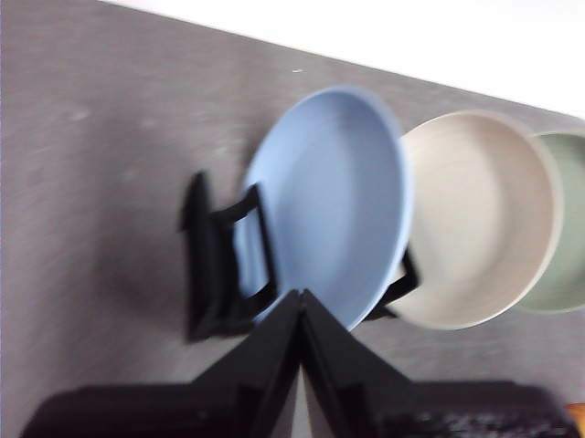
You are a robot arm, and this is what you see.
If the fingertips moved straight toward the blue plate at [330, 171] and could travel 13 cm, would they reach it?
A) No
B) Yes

A

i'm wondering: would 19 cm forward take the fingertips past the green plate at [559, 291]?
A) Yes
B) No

B

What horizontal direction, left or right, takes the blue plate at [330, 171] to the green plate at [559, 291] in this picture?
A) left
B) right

B

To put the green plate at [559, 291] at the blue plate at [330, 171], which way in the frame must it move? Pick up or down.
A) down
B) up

B

